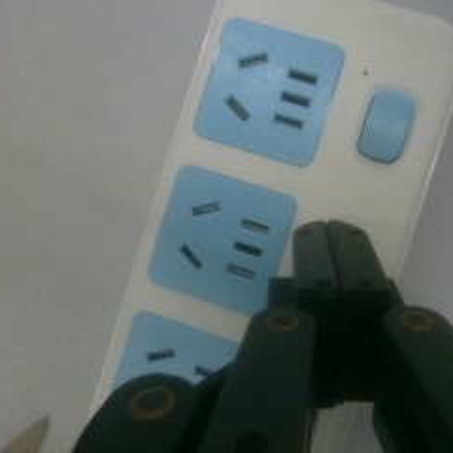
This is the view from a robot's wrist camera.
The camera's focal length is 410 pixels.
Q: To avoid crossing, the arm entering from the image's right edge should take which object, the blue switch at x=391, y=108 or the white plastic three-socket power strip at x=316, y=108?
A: the blue switch
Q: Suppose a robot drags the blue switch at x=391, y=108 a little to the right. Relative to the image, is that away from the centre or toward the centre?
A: away from the centre
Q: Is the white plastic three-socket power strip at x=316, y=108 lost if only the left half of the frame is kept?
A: yes
